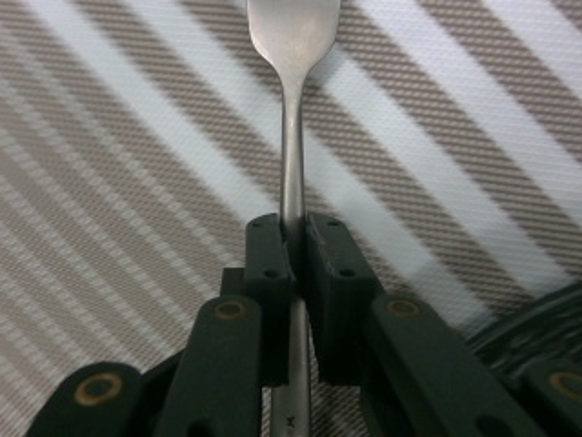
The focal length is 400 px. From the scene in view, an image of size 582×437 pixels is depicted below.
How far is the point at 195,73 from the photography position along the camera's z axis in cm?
12.1

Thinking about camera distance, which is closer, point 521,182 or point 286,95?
point 286,95

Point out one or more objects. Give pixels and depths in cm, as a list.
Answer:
- silver fork [291,137]: 9.5 cm

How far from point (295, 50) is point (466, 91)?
0.179ft

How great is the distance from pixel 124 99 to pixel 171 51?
21mm

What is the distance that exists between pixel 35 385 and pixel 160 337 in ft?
0.176

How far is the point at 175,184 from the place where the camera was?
12.5 centimetres

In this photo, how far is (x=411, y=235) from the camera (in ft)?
0.404

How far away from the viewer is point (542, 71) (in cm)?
11.5

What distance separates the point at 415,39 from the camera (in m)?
0.117

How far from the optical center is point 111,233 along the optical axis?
128mm

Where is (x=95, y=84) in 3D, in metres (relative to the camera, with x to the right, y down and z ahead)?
(-0.063, -0.043, 0.123)

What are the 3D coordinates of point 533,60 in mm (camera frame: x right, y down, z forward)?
(68, -44, 115)

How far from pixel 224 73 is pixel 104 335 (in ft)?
0.318

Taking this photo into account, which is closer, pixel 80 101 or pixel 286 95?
pixel 286 95

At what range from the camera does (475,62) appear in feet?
0.382

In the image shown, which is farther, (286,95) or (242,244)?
(242,244)

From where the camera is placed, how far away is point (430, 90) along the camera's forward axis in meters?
0.118
